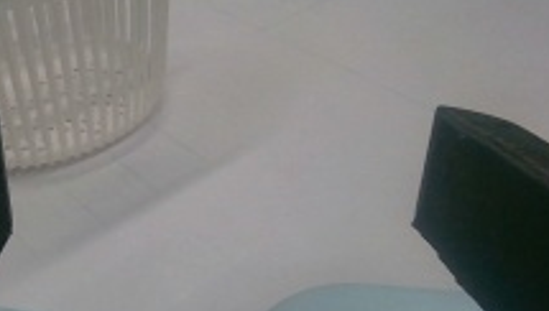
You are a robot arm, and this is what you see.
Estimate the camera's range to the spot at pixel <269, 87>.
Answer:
320 mm or so.
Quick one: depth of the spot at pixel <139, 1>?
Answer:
Close to 231 mm.
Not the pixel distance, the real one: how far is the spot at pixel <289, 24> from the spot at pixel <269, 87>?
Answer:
I'd say 83 mm.
